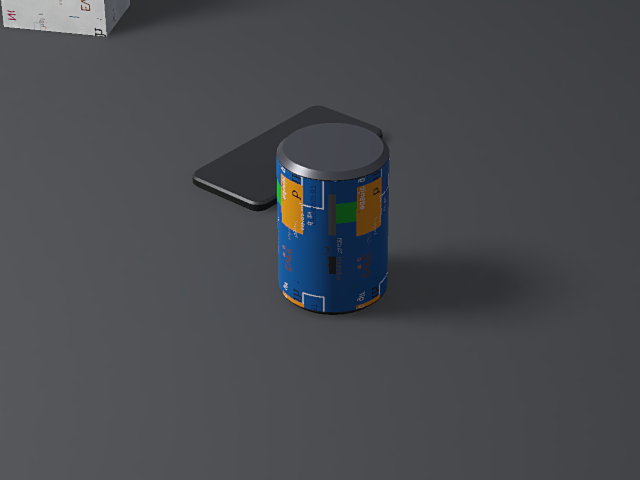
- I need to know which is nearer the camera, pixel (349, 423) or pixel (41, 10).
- pixel (349, 423)
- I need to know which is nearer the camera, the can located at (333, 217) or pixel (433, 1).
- the can located at (333, 217)
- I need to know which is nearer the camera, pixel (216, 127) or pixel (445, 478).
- pixel (445, 478)
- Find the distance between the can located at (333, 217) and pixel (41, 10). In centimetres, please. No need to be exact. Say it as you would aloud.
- fifty-two centimetres
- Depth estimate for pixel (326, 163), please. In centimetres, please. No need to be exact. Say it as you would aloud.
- one hundred nineteen centimetres
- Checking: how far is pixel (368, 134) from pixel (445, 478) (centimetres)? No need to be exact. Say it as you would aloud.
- twenty-five centimetres
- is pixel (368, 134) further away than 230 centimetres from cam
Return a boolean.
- false
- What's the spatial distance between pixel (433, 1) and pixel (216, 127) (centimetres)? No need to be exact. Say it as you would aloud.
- thirty centimetres
